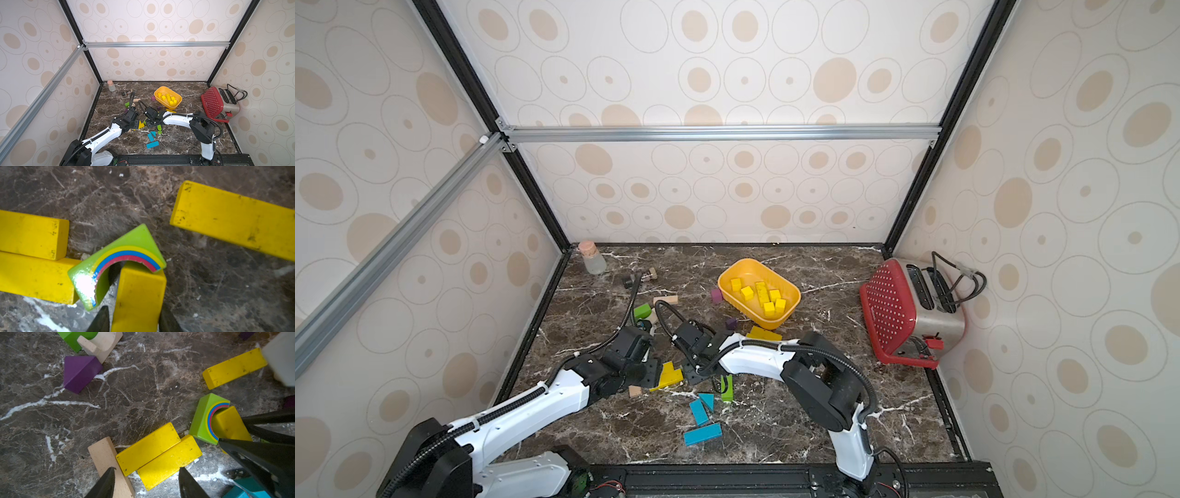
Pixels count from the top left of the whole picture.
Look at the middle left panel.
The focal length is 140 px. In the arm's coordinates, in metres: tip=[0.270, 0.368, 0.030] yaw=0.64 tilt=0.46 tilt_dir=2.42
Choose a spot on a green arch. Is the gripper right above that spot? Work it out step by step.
Green arch: at (132, 238)
Going straight down, the gripper lands at: (134, 311)
Gap right in the image ≈ 0.000 m
Gap up in the image ≈ 0.049 m
Image right, in the arm's axes = (cos(yaw), sin(yaw)) = (cos(0.64), sin(0.64)) = (0.802, 0.597)
Image up, in the arm's axes = (-sin(yaw), cos(yaw)) = (-0.597, 0.802)
Move = gap right * image right + gap up * image up = 0.000 * (0.802, 0.597) + 0.049 * (-0.597, 0.802) = (-0.029, 0.039) m
Target = tip + move = (0.270, 0.368) + (-0.029, 0.039) = (0.241, 0.407) m
Length of the move = sqrt((-0.029)^2 + 0.039^2) = 0.049 m
Lined up (within 0.02 m)? 0.049 >= 0.02, so no
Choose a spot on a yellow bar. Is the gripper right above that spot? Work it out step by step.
Yellow bar: at (137, 292)
Going straight down, the gripper lands at: (134, 311)
Gap right in the image ≈ 0.003 m
Gap up in the image ≈ 0.018 m
Image right, in the arm's axes = (cos(yaw), sin(yaw)) = (cos(0.64), sin(0.64)) = (0.802, 0.597)
Image up, in the arm's axes = (-sin(yaw), cos(yaw)) = (-0.597, 0.802)
Move = gap right * image right + gap up * image up = 0.003 * (0.802, 0.597) + 0.018 * (-0.597, 0.802) = (-0.008, 0.016) m
Target = tip + move = (0.270, 0.368) + (-0.008, 0.016) = (0.262, 0.384) m
Length of the move = sqrt((-0.008)^2 + 0.016^2) = 0.018 m
Lined up (within 0.02 m)? 0.018 < 0.02, so yes
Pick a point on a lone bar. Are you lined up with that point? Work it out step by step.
Lone bar: at (245, 221)
Going straight down, the gripper lands at: (134, 311)
Gap right in the image ≈ 0.073 m
Gap up in the image ≈ 0.059 m
Image right, in the arm's axes = (cos(yaw), sin(yaw)) = (cos(0.64), sin(0.64)) = (0.802, 0.597)
Image up, in the arm's axes = (-sin(yaw), cos(yaw)) = (-0.597, 0.802)
Move = gap right * image right + gap up * image up = 0.073 * (0.802, 0.597) + 0.059 * (-0.597, 0.802) = (0.023, 0.091) m
Target = tip + move = (0.270, 0.368) + (0.023, 0.091) = (0.293, 0.459) m
Length of the move = sqrt(0.023^2 + 0.091^2) = 0.094 m
Lined up (within 0.02 m)? 0.094 >= 0.02, so no
